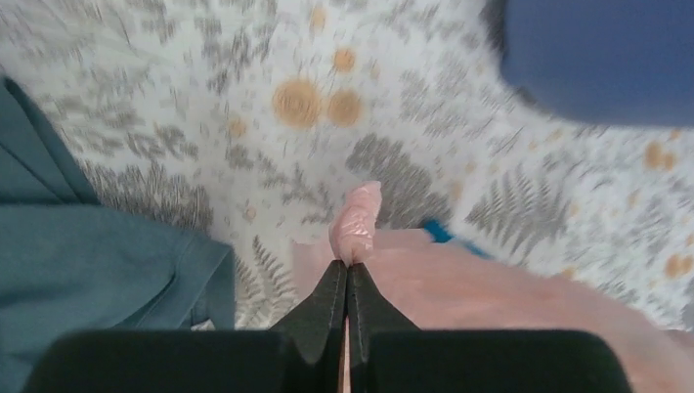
Report the depth value at the spot at (x=531, y=267). [cm]
About 47 cm from the camera.

Give me the difference in range between the spot at (x=235, y=129) and the spot at (x=22, y=173), the first being farther. [cm]
The spot at (x=235, y=129) is 6 cm farther back.

What is the depth value of the spot at (x=680, y=57)? [cm]
Roughly 27 cm.

Which one is deeper in the image, the spot at (x=31, y=297) or the spot at (x=251, y=175)?
My answer is the spot at (x=251, y=175).

Estimate the camera's range to the spot at (x=111, y=192). [cm]
I'd say 29 cm.

